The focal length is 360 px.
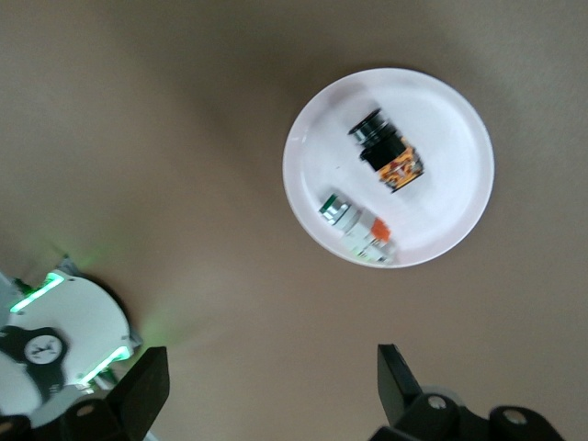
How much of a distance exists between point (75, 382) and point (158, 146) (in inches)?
14.56

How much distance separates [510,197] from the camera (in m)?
0.30

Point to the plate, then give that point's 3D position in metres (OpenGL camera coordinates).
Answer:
[441, 119], at (0.121, 0.085, -0.295)

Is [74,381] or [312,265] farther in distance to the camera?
[74,381]

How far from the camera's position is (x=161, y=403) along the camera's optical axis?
0.14m

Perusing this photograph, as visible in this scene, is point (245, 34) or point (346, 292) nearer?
point (245, 34)

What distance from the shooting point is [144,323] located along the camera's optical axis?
1.844 ft

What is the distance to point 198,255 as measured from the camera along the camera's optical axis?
460mm

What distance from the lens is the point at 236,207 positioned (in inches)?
16.07

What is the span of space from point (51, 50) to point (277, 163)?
0.30 metres

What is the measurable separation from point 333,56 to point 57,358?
508 mm

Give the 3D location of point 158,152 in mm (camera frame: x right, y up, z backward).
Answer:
(-161, 82, -415)

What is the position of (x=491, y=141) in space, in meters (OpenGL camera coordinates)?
(0.162, 0.067, -0.293)

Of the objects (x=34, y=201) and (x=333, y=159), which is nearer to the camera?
(x=333, y=159)

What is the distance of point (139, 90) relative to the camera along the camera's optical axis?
38.9 centimetres

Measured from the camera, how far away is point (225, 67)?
345 millimetres

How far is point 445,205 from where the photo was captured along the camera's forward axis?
0.32 meters

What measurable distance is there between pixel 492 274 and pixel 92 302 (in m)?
0.54
